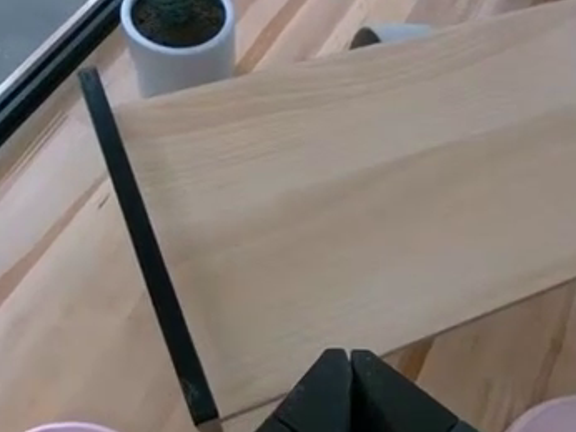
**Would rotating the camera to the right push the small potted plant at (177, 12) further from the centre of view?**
yes

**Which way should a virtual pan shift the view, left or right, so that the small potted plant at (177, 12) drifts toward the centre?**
left

